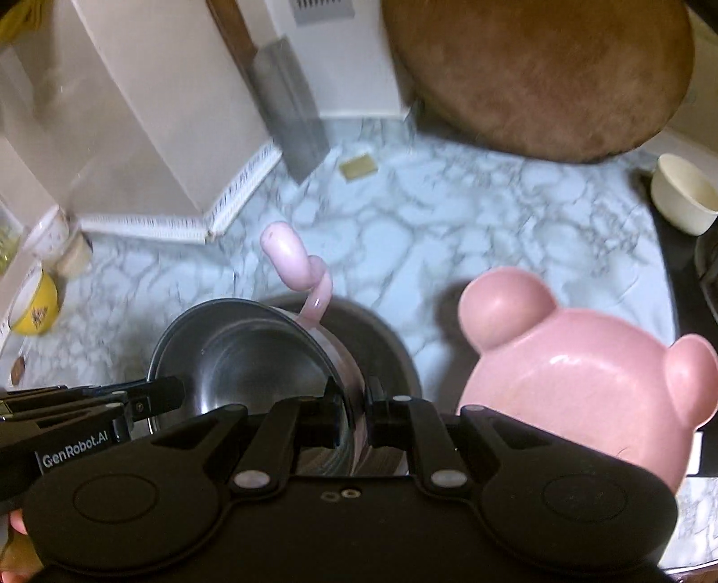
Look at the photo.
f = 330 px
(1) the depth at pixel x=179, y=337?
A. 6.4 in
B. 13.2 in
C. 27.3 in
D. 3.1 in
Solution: A
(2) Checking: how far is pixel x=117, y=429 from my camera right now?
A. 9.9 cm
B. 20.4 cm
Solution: A
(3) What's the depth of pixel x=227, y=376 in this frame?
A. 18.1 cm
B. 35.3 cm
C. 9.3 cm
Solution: A
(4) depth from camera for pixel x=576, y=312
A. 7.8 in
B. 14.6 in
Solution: A
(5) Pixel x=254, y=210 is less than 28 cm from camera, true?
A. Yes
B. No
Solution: B
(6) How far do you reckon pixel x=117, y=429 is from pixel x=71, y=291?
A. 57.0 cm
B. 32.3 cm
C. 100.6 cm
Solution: A
